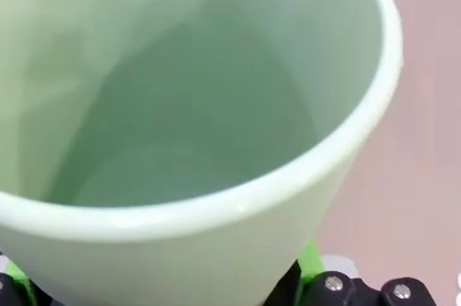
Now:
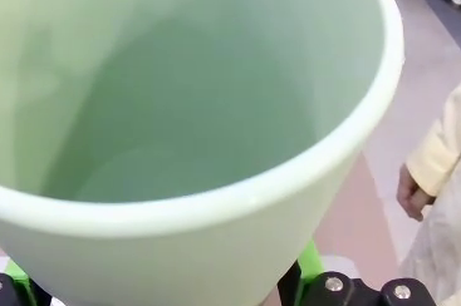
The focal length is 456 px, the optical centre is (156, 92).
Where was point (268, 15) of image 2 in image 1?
moved
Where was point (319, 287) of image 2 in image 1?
on the gripper
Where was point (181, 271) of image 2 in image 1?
on the gripper
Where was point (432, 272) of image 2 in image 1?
out of view
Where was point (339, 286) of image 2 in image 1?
on the gripper
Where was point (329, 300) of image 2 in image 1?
on the gripper
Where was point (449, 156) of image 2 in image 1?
out of view
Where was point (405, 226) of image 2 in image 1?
out of view
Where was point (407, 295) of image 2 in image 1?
on the gripper
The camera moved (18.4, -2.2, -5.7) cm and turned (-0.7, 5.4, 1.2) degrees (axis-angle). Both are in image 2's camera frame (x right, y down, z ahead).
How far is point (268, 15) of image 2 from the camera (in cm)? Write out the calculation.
Same point in image 1: it moved, so can't triangulate
Depth ~ 10.8 cm
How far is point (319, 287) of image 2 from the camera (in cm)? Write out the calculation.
Same point in image 1: it moves with the camera, so can't triangulate
Depth ~ 9.4 cm
